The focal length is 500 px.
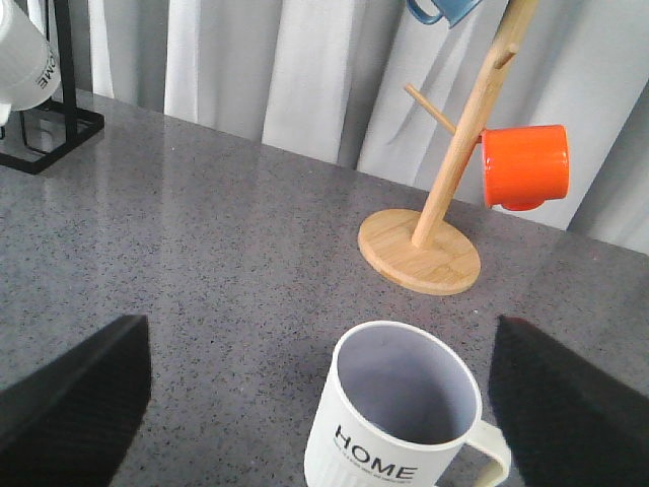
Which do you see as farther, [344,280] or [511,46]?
[344,280]

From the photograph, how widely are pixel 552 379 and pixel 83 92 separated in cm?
71.7

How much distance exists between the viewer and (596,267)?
23.27 inches

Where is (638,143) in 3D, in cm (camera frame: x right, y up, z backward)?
(36.6, 10.1, -58.0)

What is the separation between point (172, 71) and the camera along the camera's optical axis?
0.649 meters

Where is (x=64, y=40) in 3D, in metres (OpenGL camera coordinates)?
(-0.254, 0.189, -0.498)

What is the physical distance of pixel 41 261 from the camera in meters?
0.414

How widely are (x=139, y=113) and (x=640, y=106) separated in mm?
601

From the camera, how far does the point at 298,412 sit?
0.351m

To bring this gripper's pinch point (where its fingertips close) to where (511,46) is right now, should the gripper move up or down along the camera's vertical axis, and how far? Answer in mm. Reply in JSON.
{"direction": "up", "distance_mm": 163}

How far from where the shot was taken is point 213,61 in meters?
0.636

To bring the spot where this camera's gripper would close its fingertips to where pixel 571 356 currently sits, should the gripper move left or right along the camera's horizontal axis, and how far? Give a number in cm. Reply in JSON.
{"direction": "right", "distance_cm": 4.1}

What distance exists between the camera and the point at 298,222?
53.7cm

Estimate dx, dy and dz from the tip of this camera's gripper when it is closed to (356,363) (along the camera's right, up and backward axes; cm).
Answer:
(1.9, -5.0, -19.3)

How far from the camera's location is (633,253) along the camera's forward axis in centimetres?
63.8

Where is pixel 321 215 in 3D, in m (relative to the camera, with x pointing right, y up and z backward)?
(0.001, 0.018, -0.557)

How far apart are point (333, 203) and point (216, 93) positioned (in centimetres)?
23.0

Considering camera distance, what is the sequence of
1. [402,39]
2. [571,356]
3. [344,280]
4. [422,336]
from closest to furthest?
1. [571,356]
2. [422,336]
3. [344,280]
4. [402,39]

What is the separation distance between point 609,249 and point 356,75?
0.386 meters

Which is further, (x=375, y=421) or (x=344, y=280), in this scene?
(x=344, y=280)

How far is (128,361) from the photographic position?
3.85 inches

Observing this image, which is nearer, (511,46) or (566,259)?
(511,46)

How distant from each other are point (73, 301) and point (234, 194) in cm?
21.6

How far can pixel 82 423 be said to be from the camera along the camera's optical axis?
82 millimetres

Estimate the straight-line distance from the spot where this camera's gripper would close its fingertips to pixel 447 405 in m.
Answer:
0.202

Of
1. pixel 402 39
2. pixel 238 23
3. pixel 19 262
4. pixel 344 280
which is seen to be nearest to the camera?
pixel 19 262

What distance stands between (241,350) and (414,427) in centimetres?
14.0
